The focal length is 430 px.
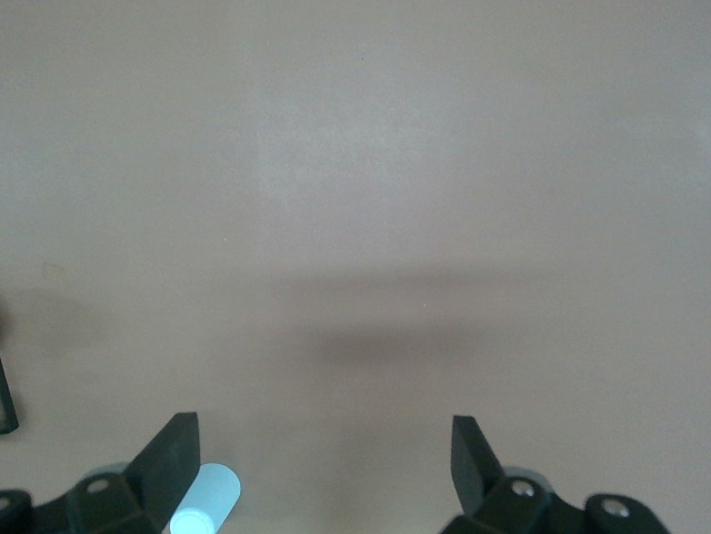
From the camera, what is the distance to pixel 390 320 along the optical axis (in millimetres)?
569

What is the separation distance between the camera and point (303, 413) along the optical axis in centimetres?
59.1

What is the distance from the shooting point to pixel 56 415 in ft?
1.963

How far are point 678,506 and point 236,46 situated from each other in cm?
85.7

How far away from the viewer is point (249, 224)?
0.551 meters

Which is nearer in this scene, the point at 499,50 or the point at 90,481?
the point at 90,481

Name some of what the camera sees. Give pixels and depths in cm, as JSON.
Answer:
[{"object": "light blue cup", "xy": [206, 502], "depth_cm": 54.5}]

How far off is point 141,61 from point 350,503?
0.648 m

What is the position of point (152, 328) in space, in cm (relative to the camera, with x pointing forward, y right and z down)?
(57.6, -27.7, 8.1)

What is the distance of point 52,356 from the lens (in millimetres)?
584

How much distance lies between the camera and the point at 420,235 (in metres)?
0.550

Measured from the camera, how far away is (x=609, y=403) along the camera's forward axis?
581mm

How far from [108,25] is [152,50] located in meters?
0.060

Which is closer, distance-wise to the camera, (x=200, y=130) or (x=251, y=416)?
(x=200, y=130)

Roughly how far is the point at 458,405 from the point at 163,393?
1.330 feet

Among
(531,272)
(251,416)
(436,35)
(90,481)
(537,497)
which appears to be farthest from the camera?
(251,416)

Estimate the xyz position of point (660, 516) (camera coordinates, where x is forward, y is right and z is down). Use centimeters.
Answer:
(60.6, 42.9, 35.2)

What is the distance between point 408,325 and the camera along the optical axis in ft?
1.867
